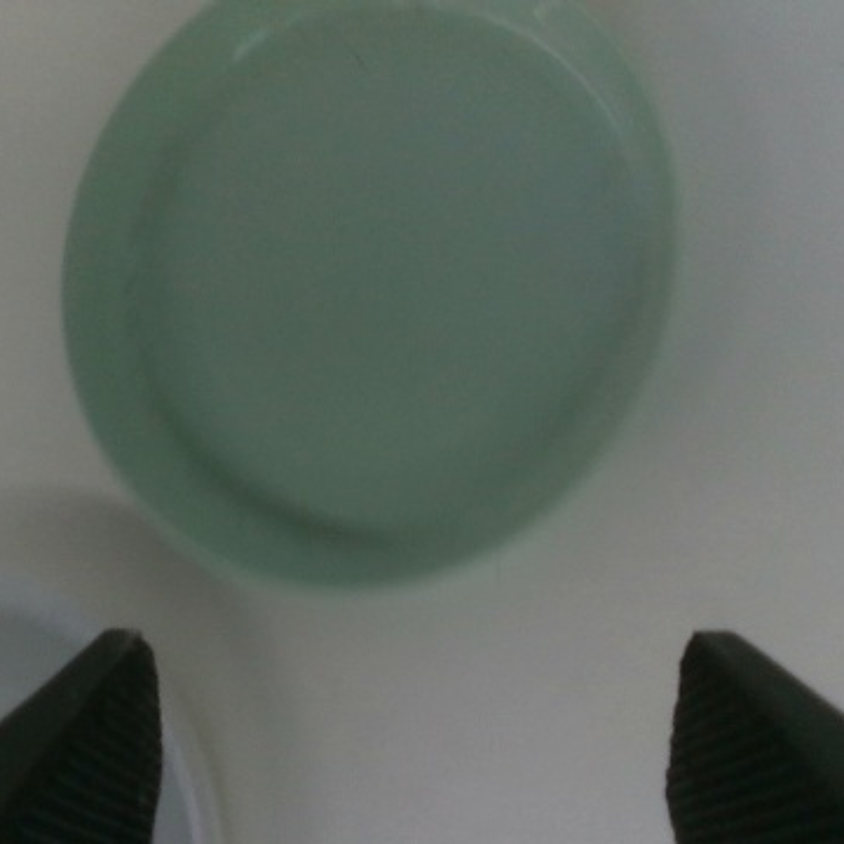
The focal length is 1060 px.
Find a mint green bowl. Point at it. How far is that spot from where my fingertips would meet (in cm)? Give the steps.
Where the fingertips would meet: at (420, 702), depth ~ 11.9 cm
Mint green bowl: at (373, 223), depth ~ 32.1 cm
Ahead = object depth - fingertip depth = 32.1 - 11.9 = 20.2 cm
Right of the fingertips ~ -0.3 cm
Down from the fingertips ~ -9.1 cm
Total distance = sqrt(ahead**2 + right**2 + down**2) = sqrt(20.2**2 + (-0.3)**2 + (-9.1)**2) = 22.2 cm
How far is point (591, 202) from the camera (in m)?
0.30
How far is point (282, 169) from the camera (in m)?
0.33
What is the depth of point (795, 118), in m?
0.29
